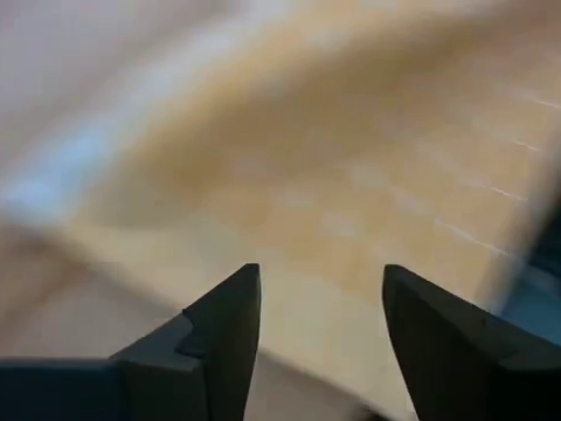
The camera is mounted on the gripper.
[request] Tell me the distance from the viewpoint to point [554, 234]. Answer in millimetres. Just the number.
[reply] 242
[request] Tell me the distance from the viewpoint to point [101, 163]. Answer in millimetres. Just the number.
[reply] 191
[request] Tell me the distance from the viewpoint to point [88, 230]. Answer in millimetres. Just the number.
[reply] 187
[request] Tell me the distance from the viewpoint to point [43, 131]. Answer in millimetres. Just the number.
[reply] 187
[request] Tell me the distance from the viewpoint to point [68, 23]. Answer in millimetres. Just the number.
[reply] 193
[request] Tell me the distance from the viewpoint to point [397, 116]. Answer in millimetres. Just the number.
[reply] 226
